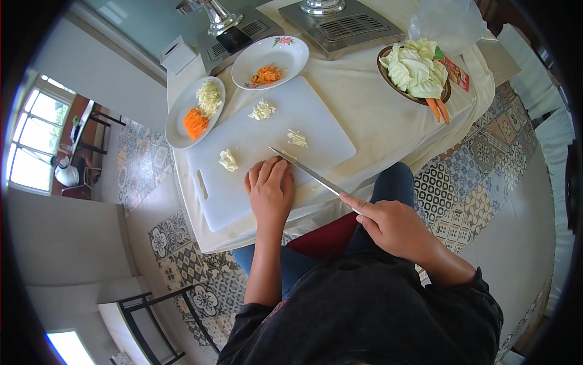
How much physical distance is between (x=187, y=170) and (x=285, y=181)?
27.3cm

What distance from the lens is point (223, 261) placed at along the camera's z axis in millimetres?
1156

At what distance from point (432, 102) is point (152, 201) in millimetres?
2033

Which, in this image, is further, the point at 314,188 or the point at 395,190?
the point at 395,190

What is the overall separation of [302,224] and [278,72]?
0.806 meters

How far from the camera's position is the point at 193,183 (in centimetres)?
41.1

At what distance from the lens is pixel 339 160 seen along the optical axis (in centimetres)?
34.5

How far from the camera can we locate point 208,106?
40.4 cm

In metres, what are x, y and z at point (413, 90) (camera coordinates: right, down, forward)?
(0.238, -0.194, 0.281)

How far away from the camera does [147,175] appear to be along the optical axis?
58.82 inches

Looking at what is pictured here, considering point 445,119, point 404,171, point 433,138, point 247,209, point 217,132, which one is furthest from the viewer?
point 404,171

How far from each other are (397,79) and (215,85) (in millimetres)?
449

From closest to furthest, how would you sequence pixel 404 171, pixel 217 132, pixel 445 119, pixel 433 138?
pixel 445 119 → pixel 217 132 → pixel 433 138 → pixel 404 171

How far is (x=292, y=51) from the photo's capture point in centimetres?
39.1

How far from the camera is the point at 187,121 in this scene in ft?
1.367

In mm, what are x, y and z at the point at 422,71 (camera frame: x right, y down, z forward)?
(250, -226, 247)

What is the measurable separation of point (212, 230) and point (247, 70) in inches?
16.18

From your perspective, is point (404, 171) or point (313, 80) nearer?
point (313, 80)

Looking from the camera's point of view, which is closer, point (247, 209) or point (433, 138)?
point (247, 209)

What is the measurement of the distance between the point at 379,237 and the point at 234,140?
348mm

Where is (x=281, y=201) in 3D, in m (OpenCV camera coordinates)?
(-0.023, 0.025, 0.323)

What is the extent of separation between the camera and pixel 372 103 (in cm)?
34.7

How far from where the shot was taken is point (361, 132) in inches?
13.65
